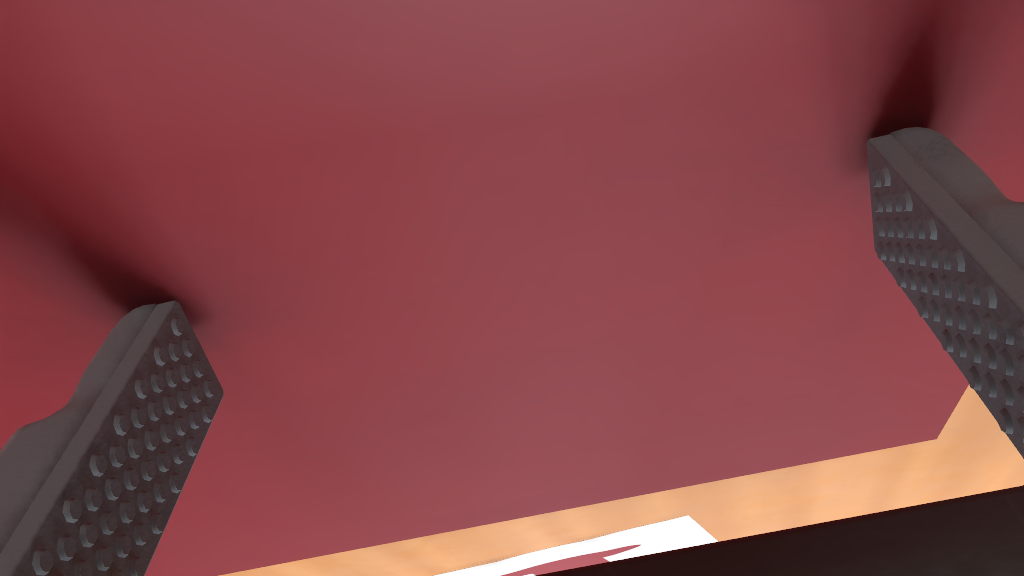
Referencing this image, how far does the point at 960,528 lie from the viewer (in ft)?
0.198

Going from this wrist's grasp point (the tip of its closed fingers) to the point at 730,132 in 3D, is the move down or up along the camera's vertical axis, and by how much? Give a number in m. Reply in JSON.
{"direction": "up", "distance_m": 0.020}

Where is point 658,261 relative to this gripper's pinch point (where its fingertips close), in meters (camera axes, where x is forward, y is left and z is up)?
(0.013, -0.024, 0.003)

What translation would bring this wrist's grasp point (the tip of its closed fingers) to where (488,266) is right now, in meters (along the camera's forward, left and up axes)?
(0.007, 0.005, 0.001)

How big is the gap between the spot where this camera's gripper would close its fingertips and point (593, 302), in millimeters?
27

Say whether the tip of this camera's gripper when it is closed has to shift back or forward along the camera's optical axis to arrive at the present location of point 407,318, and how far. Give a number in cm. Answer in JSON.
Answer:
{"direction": "forward", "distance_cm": 1.9}

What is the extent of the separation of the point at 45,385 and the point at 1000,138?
0.170m

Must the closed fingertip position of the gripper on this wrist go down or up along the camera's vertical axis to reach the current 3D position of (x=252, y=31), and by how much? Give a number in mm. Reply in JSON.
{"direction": "up", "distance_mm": 27}

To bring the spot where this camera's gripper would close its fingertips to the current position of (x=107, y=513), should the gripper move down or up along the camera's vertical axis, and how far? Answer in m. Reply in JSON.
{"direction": "down", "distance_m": 0.031}

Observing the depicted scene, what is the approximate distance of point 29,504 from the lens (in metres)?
0.113

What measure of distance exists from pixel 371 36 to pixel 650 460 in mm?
180

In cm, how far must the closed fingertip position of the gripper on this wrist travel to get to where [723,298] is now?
4.9

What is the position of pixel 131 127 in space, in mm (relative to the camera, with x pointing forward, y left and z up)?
(118, 47, 20)

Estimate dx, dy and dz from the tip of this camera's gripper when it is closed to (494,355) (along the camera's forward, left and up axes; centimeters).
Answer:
(3.7, 0.5, -1.6)

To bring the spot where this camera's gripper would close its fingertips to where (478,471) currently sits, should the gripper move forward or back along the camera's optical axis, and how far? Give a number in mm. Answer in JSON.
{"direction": "forward", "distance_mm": 99}

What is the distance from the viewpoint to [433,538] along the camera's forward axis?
57.5cm

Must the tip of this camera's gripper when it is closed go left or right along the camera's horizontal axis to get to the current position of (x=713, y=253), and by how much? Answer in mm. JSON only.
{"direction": "right", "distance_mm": 34}

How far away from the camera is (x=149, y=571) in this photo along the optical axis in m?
0.293

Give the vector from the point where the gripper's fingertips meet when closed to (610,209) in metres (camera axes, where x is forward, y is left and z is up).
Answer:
(-0.004, -0.014, 0.010)
